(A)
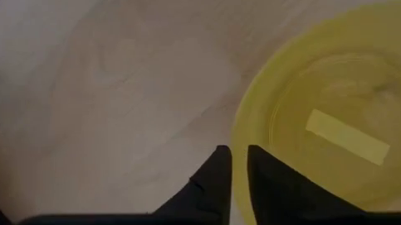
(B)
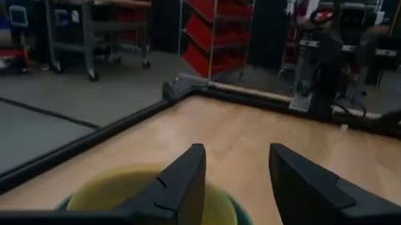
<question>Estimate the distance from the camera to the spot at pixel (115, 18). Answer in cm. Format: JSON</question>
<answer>{"value_cm": 433.3}</answer>
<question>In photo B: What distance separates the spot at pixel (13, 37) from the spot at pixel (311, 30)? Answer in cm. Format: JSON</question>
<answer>{"value_cm": 450.7}</answer>
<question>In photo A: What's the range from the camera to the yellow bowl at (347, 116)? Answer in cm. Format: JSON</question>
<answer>{"value_cm": 14.0}</answer>
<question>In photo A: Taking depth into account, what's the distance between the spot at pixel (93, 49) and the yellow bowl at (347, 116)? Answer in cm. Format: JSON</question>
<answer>{"value_cm": 14.7}</answer>
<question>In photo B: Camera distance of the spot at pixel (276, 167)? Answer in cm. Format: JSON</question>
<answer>{"value_cm": 9.5}</answer>
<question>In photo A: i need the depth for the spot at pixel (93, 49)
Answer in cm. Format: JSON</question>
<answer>{"value_cm": 15.8}</answer>
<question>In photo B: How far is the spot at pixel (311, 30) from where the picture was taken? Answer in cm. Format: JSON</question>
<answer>{"value_cm": 51.8}</answer>
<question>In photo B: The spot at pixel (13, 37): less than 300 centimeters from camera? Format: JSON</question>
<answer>{"value": false}</answer>
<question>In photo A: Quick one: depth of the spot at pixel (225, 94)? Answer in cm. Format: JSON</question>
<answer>{"value_cm": 15.1}</answer>
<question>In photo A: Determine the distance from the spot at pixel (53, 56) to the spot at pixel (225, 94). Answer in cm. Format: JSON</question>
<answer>{"value_cm": 10.4}</answer>
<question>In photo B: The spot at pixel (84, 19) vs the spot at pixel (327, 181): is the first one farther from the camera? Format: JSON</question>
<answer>{"value": true}</answer>
